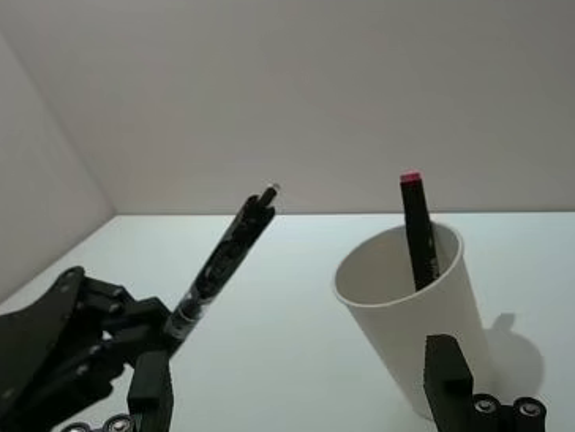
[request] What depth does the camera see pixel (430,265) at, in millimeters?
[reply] 422 millimeters
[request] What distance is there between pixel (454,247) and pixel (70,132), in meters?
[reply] 0.812 meters
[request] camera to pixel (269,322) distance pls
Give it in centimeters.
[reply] 63.2 centimeters
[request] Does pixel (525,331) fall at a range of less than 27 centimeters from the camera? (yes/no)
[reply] no
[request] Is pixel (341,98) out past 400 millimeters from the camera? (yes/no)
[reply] yes
